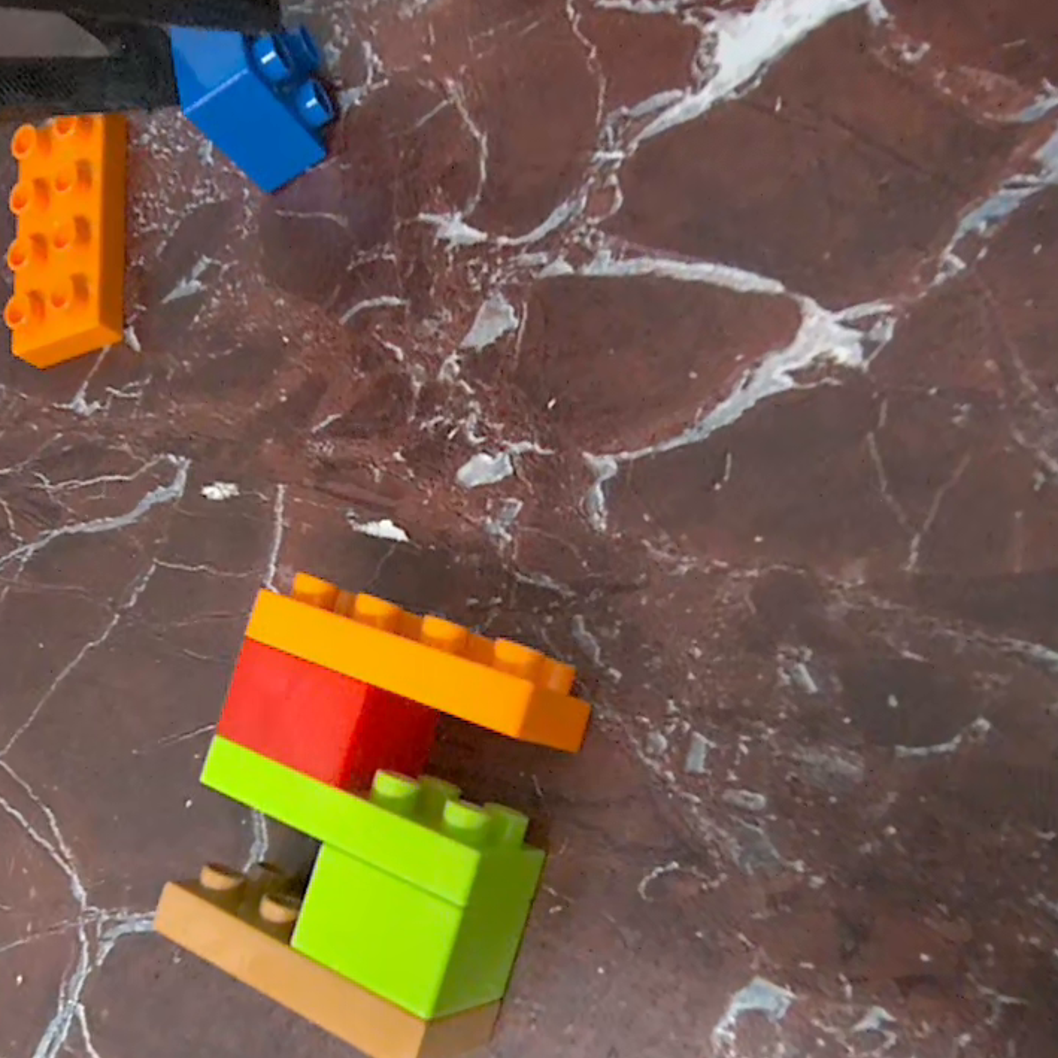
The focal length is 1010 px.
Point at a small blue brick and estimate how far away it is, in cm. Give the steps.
Position in the image: (255, 97)
Endpoints: (189, 117), (327, 85)
Apparent size = sqrt((327 - 189)^2 + (117 - 85)^2) = 142 px
Physical size ≈ 3.4 cm
Depth = focal length * physical size / apparent size = 1010 * 3.4 / 142 = 24.2 cm
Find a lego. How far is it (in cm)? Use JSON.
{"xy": [485, 681], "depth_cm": 17.9}
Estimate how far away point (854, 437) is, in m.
0.189
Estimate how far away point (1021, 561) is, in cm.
17.4
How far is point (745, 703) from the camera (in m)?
0.190
